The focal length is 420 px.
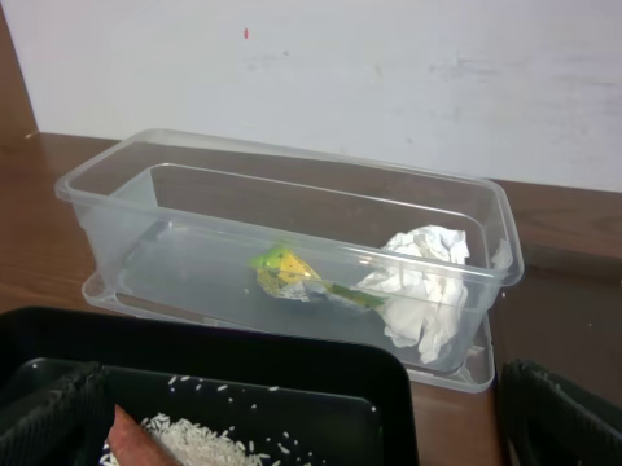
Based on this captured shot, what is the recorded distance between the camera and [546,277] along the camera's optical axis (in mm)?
403

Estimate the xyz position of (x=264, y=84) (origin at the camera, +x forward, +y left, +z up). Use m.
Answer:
(0.579, 0.064, 0.204)

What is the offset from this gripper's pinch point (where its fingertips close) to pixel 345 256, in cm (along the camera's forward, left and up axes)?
(16.0, -2.3, 1.9)

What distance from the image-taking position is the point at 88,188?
12.70 inches

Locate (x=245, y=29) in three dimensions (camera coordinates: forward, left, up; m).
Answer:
(0.546, 0.086, 0.266)

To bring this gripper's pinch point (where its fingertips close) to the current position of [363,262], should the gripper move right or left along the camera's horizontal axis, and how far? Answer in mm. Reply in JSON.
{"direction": "right", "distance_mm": 34}

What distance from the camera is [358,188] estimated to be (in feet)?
1.211

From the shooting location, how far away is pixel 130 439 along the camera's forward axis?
0.223 meters

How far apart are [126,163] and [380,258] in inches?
9.69

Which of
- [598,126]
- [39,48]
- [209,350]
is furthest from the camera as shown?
[39,48]

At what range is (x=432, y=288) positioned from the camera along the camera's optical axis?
0.254m

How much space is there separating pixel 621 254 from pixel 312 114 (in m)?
0.403

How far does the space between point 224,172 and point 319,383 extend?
21.4cm

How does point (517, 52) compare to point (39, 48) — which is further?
point (39, 48)

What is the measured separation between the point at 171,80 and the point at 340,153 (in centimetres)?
26.2

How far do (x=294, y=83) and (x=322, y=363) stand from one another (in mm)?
415

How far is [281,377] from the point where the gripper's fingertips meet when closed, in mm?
195

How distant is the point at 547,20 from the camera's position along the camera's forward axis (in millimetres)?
493

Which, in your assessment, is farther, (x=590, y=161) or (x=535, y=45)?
(x=590, y=161)

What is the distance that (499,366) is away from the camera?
1.005ft

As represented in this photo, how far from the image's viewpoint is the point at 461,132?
0.571m

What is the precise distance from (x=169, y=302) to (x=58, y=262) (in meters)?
0.141

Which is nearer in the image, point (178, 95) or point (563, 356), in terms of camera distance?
point (563, 356)

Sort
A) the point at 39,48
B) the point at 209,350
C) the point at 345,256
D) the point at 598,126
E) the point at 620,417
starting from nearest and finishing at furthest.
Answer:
the point at 620,417, the point at 345,256, the point at 209,350, the point at 598,126, the point at 39,48

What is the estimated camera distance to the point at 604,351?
0.326 m

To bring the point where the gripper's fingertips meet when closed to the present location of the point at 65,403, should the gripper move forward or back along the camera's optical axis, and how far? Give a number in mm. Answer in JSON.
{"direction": "back", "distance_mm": 18}

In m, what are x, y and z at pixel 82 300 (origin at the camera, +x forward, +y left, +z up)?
(0.346, 0.191, -0.057)
